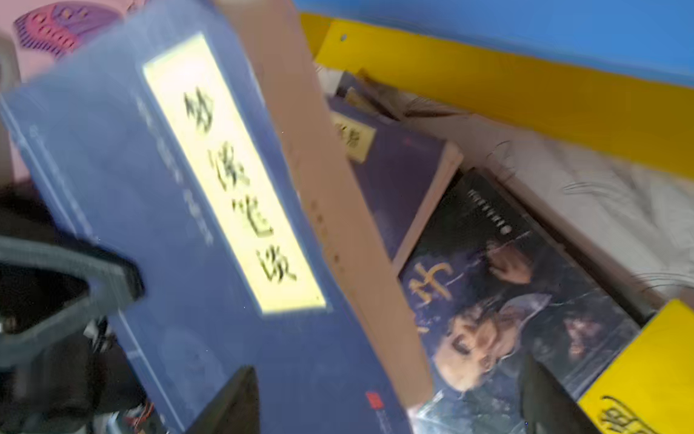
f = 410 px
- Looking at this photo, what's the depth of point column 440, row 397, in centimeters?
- 30.8 cm
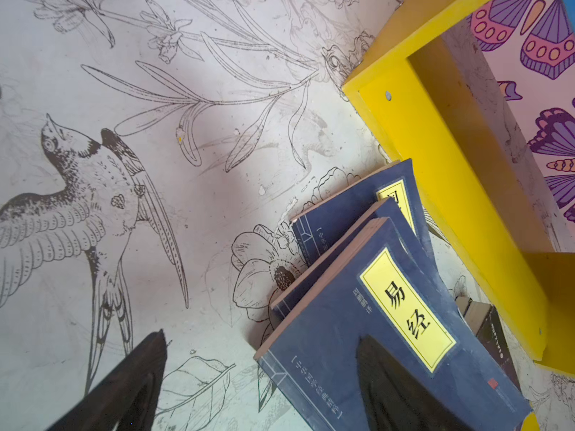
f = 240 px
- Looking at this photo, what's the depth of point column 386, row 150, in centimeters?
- 27.1 cm
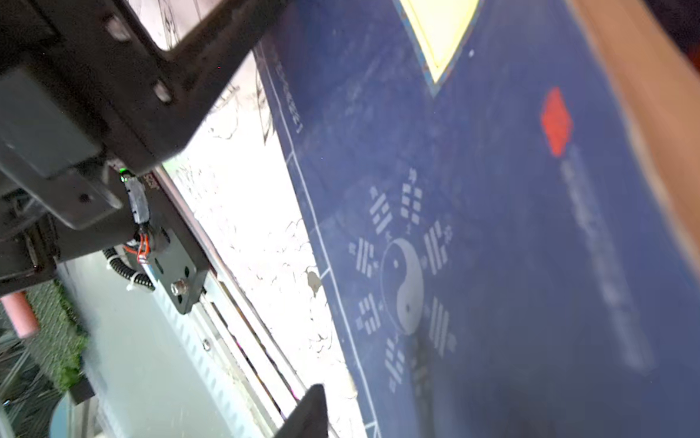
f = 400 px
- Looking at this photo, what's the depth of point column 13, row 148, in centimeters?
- 12.5 cm
